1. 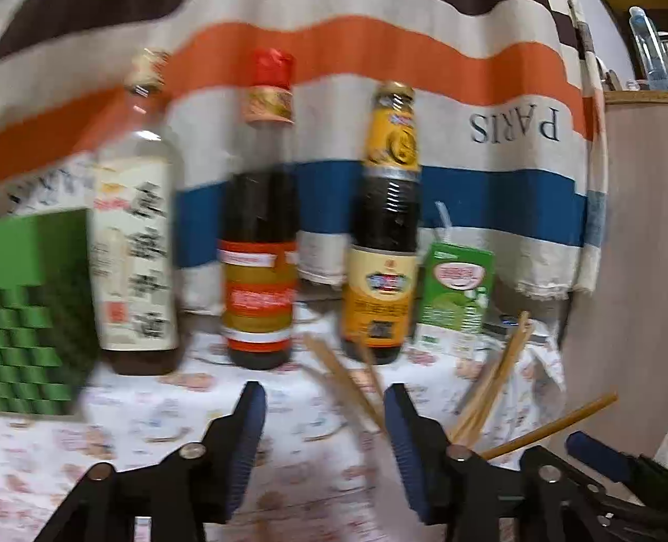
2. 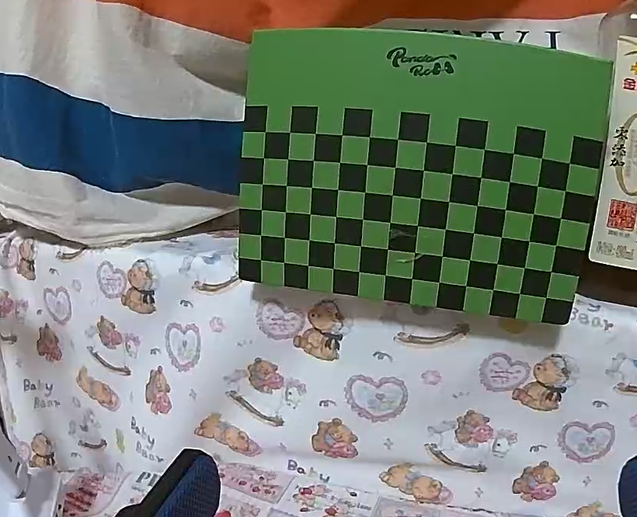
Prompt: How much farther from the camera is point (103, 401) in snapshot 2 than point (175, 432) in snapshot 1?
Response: 15.0 centimeters.

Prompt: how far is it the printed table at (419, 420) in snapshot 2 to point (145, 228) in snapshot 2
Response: Roughly 23.0 centimeters.

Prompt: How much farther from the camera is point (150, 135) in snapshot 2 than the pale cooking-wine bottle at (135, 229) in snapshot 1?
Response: 11.9 centimeters.

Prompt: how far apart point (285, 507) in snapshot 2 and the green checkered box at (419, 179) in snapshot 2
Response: Roughly 21.4 centimeters.

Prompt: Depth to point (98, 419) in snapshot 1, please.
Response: Roughly 17.4 centimeters.

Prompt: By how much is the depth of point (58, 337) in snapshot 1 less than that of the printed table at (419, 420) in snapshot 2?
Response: 12.0 centimeters.

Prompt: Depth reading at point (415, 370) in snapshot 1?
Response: Roughly 27.5 centimeters.

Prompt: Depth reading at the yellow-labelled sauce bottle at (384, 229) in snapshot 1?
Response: Roughly 25.4 centimeters.

